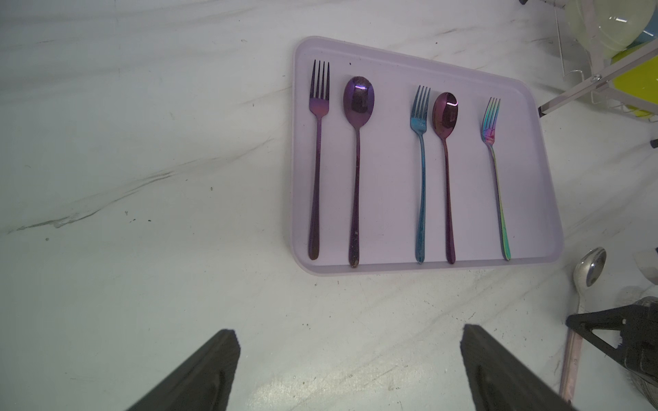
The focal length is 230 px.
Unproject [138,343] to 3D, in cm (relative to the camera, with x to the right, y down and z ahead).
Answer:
(-16.5, 11.0, 19.4)

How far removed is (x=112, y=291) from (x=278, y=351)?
0.15m

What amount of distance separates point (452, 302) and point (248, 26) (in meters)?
0.40

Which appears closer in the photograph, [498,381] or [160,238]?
[498,381]

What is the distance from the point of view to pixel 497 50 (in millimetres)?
386

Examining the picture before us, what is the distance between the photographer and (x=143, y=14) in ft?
0.81

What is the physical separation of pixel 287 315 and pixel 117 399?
0.468 feet

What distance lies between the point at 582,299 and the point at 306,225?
0.41m

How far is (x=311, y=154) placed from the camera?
263 mm

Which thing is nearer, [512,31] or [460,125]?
[460,125]

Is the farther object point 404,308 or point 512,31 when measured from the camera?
point 512,31

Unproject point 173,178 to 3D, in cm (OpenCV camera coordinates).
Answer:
(-15.5, -2.4, 22.3)

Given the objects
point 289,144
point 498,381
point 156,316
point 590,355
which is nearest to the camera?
point 498,381

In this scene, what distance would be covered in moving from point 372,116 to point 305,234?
16.4cm

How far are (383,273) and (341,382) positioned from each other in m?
0.11

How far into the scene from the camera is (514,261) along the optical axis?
311mm

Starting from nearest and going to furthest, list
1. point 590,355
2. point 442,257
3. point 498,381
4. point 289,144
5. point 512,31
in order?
point 498,381, point 289,144, point 442,257, point 590,355, point 512,31

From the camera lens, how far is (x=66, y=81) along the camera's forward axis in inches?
8.48

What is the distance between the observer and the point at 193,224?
220mm

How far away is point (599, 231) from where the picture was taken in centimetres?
36.8

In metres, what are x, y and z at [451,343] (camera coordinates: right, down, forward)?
(0.137, 0.152, 0.268)

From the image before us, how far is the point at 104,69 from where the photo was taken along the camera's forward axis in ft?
0.74

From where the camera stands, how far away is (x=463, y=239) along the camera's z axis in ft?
0.97
